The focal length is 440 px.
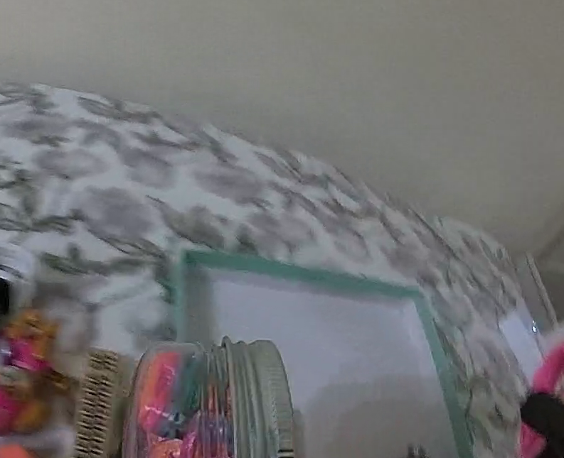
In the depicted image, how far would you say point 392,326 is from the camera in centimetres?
39.7

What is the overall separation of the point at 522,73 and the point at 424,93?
15.0 cm

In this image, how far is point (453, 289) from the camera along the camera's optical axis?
49.7 cm

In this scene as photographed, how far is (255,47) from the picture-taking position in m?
0.485

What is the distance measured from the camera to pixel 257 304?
13.54 inches

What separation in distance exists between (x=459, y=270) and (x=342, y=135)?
0.735 feet

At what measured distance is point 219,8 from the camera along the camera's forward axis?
45.4cm

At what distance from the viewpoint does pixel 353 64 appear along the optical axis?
0.503 metres

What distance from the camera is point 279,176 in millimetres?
494

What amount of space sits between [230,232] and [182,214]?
0.045 m

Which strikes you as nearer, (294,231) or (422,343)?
(422,343)

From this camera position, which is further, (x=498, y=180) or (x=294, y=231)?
(x=498, y=180)

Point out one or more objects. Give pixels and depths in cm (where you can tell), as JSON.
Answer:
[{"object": "teal-rimmed white box", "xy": [452, 377]}, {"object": "watch", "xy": [559, 391], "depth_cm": 16.9}, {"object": "comb", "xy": [97, 413], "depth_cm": 21.7}]

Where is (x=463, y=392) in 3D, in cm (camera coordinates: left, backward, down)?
(-18.5, -38.6, 14.8)

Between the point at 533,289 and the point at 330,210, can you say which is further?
the point at 533,289

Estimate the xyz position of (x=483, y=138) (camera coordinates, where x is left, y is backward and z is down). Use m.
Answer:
(-0.284, -0.564, -0.140)

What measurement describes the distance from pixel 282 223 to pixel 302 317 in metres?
0.111

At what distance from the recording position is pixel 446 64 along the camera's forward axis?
50.1 centimetres
